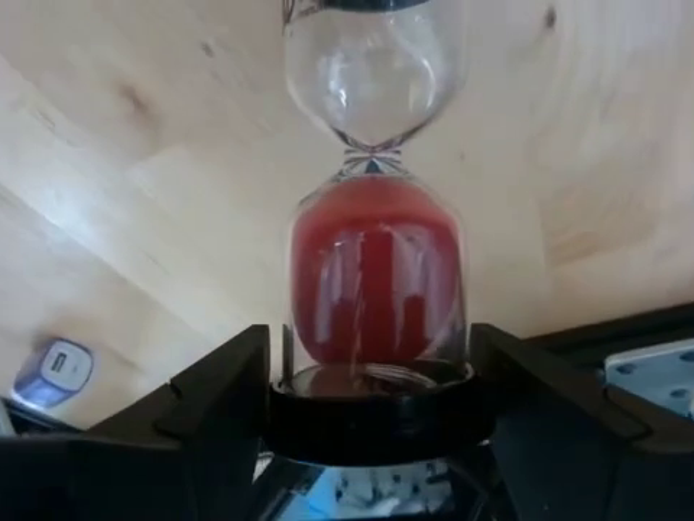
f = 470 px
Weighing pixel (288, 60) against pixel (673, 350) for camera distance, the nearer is pixel (288, 60).
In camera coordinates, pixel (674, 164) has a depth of 19 cm.
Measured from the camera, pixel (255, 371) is 9 cm away.
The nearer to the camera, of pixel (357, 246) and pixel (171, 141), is pixel (357, 246).
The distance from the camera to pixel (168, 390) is 7 cm.
